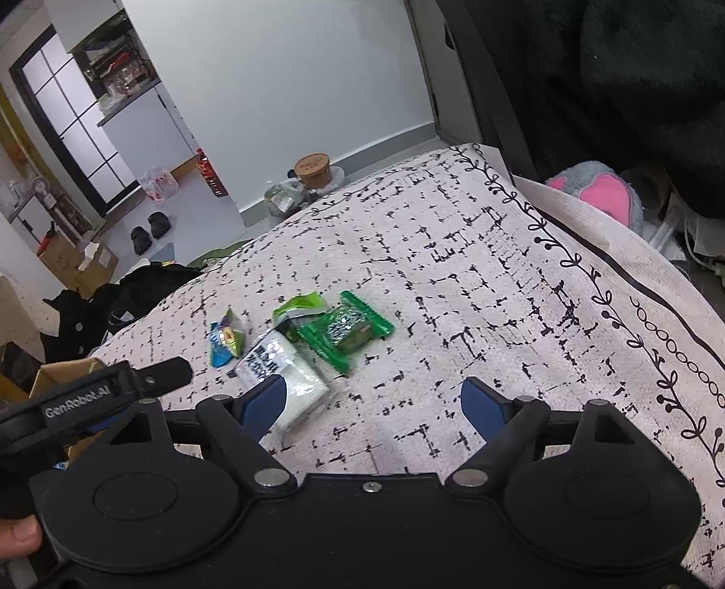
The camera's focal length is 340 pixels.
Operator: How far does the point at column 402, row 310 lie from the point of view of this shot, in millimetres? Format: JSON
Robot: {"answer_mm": 257}
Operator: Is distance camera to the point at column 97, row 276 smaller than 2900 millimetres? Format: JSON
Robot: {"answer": true}
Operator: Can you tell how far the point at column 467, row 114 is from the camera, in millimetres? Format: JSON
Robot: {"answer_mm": 1069}
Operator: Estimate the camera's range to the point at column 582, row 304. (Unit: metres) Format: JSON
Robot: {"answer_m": 0.199}
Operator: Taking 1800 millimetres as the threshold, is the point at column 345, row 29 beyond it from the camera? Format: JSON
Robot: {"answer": false}
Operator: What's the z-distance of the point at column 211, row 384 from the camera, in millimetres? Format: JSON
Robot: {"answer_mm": 293}
